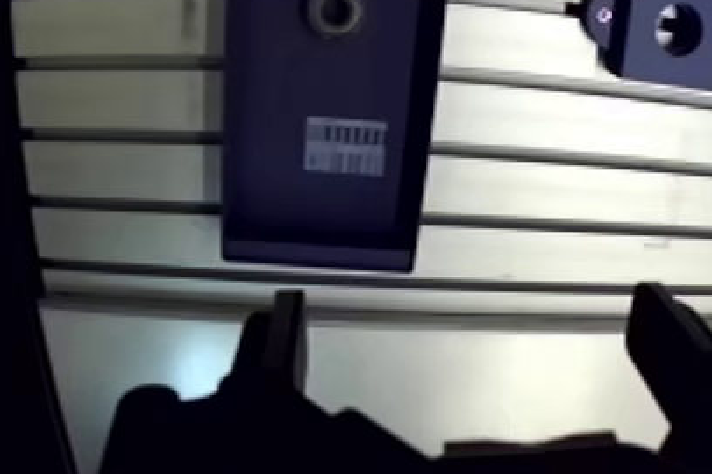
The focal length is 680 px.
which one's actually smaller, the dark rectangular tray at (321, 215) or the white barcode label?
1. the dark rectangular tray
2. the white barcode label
2

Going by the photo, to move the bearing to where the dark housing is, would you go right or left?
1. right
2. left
1

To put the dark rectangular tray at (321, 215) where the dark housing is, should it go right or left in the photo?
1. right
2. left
1

